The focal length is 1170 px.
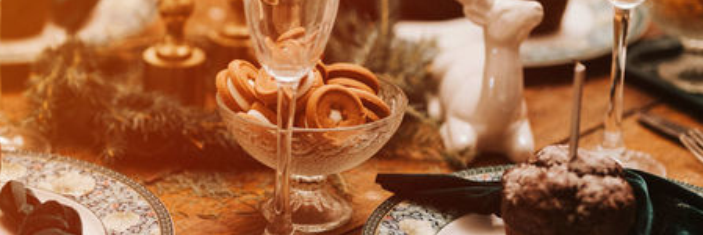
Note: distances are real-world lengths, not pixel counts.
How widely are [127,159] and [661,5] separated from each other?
0.72 meters

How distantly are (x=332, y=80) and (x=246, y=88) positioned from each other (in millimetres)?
93

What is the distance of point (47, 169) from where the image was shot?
1.18m

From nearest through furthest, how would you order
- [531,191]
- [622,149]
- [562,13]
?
[531,191]
[622,149]
[562,13]

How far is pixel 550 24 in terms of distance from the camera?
172 cm

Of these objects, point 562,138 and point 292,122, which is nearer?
point 292,122

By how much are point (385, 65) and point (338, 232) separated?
0.36 metres

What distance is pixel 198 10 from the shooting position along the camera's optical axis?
1.79m

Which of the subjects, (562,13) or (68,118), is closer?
(68,118)

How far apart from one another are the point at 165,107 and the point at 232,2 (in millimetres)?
300

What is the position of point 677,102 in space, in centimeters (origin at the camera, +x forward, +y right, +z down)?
(156, 42, -2)

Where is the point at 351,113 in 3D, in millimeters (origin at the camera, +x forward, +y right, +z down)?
(1118, 0, -4)

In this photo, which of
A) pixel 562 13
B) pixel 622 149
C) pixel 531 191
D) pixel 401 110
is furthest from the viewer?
pixel 562 13

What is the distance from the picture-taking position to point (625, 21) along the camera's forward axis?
1.30 m

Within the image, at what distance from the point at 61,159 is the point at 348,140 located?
0.31m

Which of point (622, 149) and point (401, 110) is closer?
point (401, 110)

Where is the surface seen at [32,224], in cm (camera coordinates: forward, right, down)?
(99, -28, 9)

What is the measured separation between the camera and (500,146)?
135 cm

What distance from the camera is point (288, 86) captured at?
1.03 meters

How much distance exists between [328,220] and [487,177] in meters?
0.17

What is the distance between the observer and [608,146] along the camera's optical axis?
1381mm

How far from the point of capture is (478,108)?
1.34 metres

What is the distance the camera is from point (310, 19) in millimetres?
985
